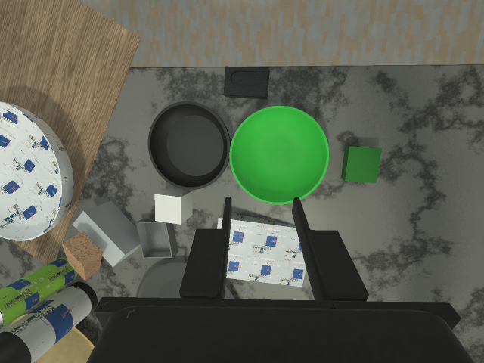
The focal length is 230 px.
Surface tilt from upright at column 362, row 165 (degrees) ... 90°
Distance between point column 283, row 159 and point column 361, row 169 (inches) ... 4.1 inches
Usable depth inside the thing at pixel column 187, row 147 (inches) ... 1.0 inches
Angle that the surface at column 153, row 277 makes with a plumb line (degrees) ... 69°
